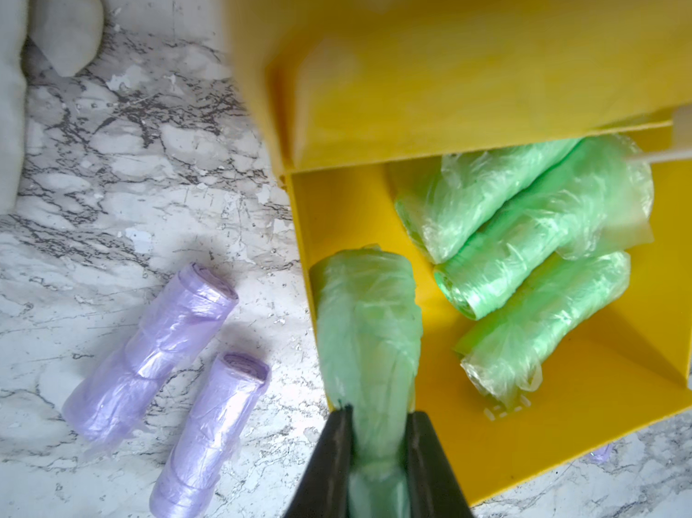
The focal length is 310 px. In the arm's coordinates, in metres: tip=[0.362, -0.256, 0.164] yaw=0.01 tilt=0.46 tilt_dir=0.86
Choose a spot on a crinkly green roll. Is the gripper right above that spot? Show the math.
Crinkly green roll: pixel (452, 190)
Going straight down, the gripper lands at: (311, 293)
Gap right in the image ≈ 0.046 m
Gap up in the image ≈ 0.068 m
Image right, in the arm's axes = (cos(yaw), sin(yaw)) = (cos(0.01), sin(0.01)) = (1.000, 0.010)
Image up, in the arm's axes = (-sin(yaw), cos(yaw)) = (-0.010, 1.000)
Move = gap right · image right + gap up · image up = 0.046 · (1.000, 0.010) + 0.068 · (-0.010, 1.000) = (0.045, 0.068) m
Goal = tip + move = (0.362, -0.256) + (0.045, 0.068) = (0.407, -0.188) m
Length of the move = √(0.045² + 0.068²) = 0.082 m
Lined up (within 0.02 m)? 0.082 ≥ 0.02, so no
